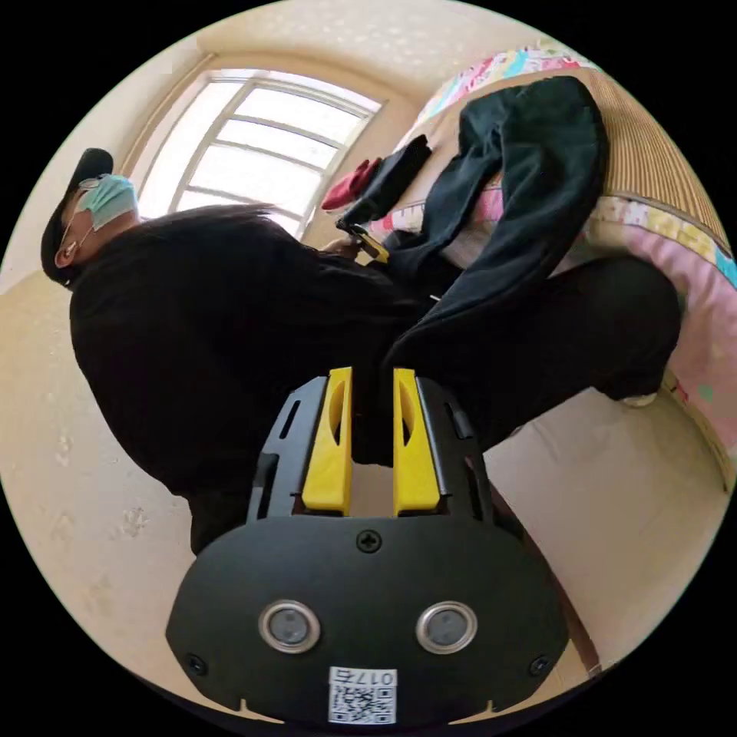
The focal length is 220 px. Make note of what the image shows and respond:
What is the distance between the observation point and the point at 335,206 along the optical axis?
38.79 inches

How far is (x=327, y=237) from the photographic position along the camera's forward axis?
1771 mm

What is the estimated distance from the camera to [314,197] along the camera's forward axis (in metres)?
1.646

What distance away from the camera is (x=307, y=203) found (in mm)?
1696

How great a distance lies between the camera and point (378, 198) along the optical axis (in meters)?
0.776

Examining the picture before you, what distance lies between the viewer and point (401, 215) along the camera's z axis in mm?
739

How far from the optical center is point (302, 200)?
1.666m

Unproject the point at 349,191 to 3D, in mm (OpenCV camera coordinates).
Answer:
(-99, -930, 855)

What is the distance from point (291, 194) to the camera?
5.267 ft

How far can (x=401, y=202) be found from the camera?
74.3 centimetres
